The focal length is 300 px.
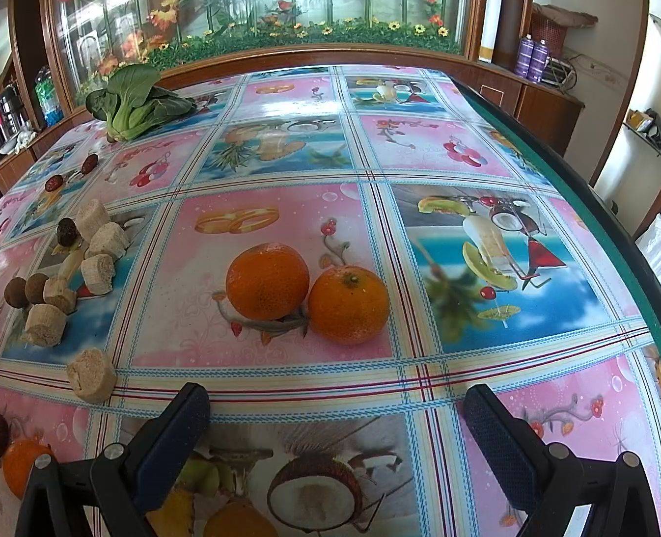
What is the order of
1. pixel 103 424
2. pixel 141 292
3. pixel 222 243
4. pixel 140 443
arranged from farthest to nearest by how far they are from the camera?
pixel 222 243
pixel 141 292
pixel 103 424
pixel 140 443

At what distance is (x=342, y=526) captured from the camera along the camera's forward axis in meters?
0.07

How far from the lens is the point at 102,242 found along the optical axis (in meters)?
0.15

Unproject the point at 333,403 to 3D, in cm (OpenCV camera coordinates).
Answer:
(0.1, 5.1, 10.7)

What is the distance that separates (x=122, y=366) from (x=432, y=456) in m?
0.14

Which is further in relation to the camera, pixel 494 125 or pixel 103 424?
pixel 494 125

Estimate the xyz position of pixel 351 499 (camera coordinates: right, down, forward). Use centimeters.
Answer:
(0.7, 7.9, 8.2)

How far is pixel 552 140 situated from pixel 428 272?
1.50 meters

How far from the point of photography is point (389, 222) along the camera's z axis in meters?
0.18

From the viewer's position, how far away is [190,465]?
8.8 centimetres

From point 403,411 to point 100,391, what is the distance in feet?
0.43

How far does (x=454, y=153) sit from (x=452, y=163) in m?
0.02

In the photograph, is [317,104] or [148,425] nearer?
[148,425]

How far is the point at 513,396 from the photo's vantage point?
104mm

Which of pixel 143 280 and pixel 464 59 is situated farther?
pixel 464 59

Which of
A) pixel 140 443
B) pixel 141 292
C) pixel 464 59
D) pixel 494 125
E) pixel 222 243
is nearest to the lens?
pixel 140 443

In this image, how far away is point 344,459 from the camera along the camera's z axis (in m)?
0.09

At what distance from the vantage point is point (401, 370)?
11.6 centimetres

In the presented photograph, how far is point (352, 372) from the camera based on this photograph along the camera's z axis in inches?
4.57

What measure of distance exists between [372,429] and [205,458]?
0.07 meters

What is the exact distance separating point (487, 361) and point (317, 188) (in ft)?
0.48

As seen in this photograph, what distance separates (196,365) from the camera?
0.12 m

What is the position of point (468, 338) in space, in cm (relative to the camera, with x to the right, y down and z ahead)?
(6.3, 3.1, 12.5)
